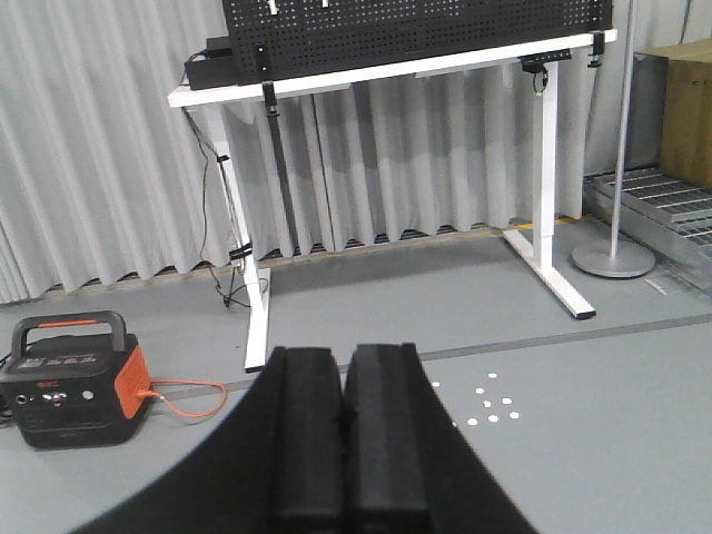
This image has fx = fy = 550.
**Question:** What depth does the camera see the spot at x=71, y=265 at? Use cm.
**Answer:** The spot at x=71, y=265 sits about 231.4 centimetres away.

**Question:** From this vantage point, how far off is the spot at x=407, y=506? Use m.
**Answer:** 0.079 metres or so.

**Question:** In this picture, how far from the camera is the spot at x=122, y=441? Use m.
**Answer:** Somewhere near 1.454 metres.

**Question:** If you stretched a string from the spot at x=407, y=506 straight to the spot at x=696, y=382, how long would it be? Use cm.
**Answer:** About 162.9 centimetres.

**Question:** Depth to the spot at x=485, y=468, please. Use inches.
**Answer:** It's 3.6 inches away.

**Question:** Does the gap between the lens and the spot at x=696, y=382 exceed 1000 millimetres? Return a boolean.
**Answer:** true

